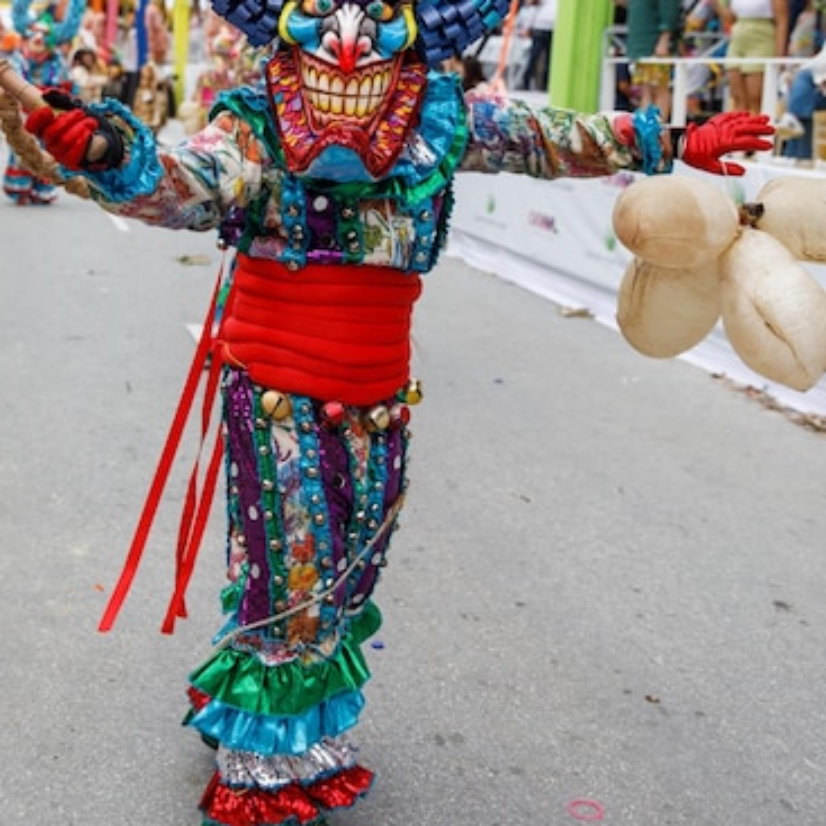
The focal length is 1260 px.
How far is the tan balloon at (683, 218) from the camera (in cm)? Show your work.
Edges: (611, 222), (739, 222)
Actual size: about 22.6 cm
Apparent size = 739 - 611 = 128 px
Distance = focal length * actual size / apparent size = 1260 * 22.6 / 128 = 222.5 cm
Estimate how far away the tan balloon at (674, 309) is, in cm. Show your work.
Edges: (616, 309), (720, 309)
Actual size: about 19.9 cm
Apparent size = 720 - 616 = 104 px
Distance = focal length * actual size / apparent size = 1260 * 19.9 / 104 = 241.1 cm
